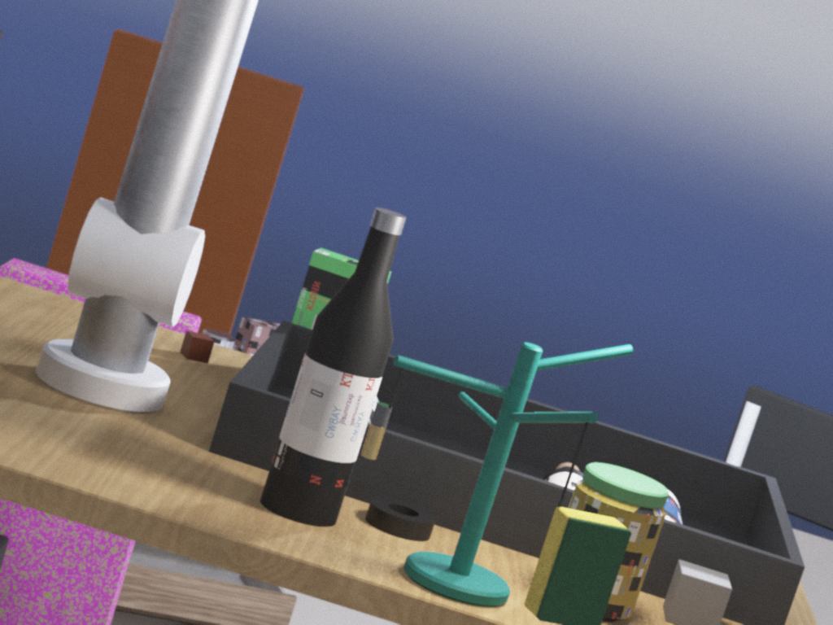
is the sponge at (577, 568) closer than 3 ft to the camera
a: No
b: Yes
a

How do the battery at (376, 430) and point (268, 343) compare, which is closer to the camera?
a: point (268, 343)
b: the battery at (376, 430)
b

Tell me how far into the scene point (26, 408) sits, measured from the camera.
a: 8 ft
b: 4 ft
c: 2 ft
a

